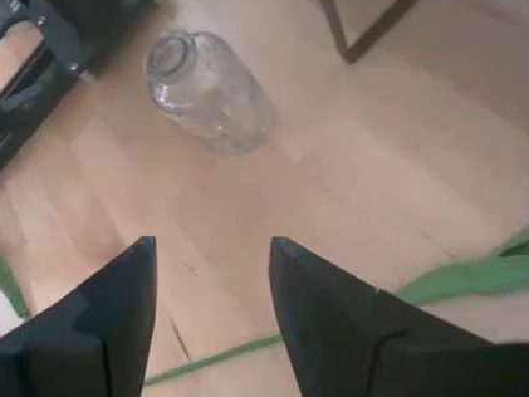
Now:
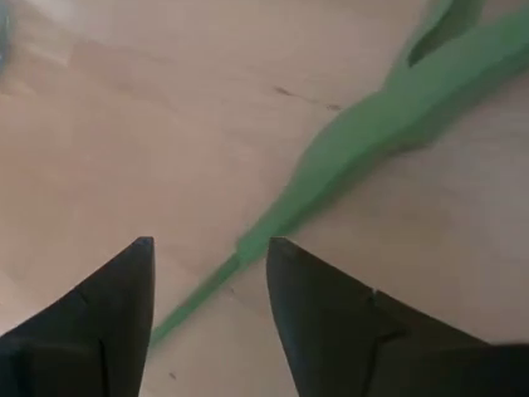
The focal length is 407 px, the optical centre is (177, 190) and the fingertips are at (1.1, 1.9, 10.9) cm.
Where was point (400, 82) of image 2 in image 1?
[491, 263]
